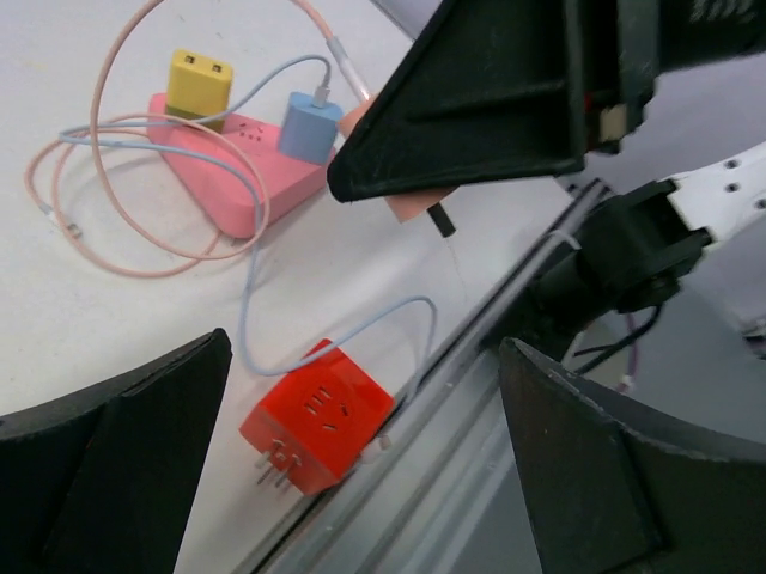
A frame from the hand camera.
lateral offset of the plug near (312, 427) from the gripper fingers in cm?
left 3.1 cm
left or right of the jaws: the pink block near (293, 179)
left
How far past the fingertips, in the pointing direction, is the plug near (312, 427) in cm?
around 2.0 cm
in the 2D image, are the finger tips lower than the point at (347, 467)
no
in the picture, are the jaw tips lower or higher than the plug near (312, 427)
higher
